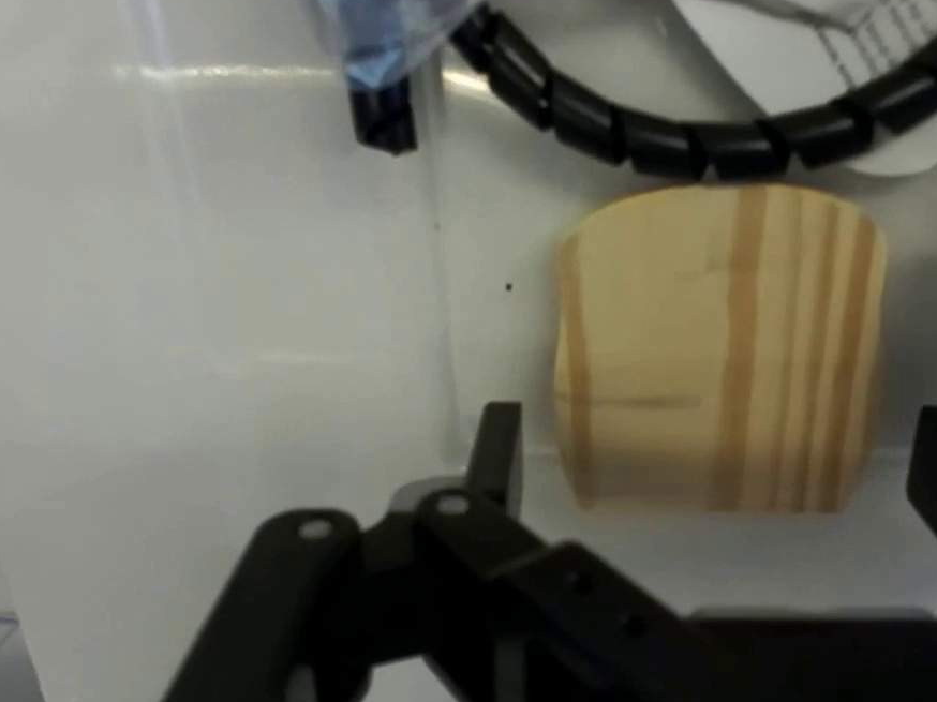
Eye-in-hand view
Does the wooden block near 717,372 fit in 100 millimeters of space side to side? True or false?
true

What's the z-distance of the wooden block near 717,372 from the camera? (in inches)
I'd say 7 inches.

